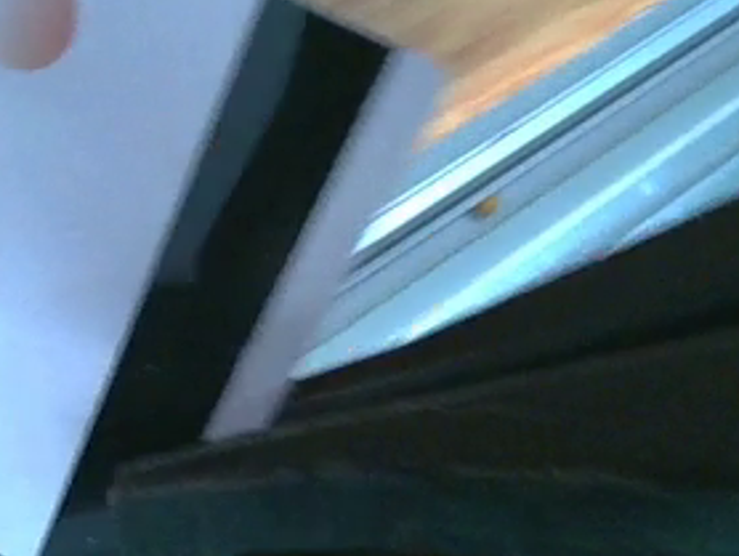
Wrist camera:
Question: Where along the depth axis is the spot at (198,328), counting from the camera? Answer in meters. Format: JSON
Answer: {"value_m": 0.106}

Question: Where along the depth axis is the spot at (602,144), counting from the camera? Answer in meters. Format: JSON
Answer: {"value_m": 0.238}

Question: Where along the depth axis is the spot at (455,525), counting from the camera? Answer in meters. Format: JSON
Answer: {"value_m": 0.094}

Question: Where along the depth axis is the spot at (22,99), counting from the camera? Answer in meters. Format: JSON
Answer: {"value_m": 0.097}

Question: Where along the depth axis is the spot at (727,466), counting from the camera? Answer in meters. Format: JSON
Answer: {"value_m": 0.081}

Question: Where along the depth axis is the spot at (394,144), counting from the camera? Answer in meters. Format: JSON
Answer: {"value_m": 0.092}

